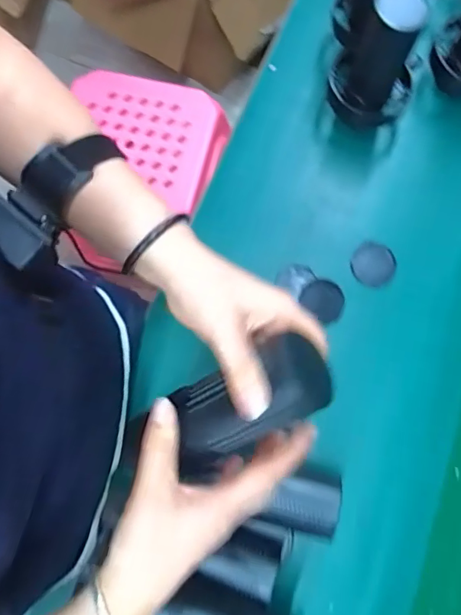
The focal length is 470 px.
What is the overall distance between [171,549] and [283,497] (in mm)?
155

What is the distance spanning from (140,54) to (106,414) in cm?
106.5

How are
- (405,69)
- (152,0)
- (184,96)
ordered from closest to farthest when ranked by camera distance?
(405,69) < (184,96) < (152,0)

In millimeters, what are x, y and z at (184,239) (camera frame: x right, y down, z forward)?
(-31, -49, 326)

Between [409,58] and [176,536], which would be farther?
[409,58]

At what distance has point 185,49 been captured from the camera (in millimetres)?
1134

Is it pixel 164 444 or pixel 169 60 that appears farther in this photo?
pixel 169 60

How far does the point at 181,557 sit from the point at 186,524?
19mm

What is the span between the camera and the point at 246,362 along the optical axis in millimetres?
303

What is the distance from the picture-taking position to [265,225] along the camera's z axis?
1.851ft

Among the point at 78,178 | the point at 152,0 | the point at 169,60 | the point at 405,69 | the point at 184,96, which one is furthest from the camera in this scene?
the point at 169,60

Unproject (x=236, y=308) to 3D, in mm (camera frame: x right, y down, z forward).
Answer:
(5, -1, 308)

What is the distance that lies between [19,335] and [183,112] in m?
0.690

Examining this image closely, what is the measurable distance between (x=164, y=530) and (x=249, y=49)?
1.144m

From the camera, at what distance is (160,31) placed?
109.9 centimetres

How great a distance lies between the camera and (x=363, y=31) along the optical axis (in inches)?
18.99

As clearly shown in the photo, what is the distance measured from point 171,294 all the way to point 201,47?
102.3cm

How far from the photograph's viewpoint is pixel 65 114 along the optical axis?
315 mm

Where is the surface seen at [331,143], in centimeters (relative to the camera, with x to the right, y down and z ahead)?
(12.7, -20.7, 55.9)

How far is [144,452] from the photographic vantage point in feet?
1.080

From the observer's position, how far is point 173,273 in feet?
1.048

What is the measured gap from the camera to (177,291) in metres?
0.319

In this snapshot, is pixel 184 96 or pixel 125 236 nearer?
pixel 125 236
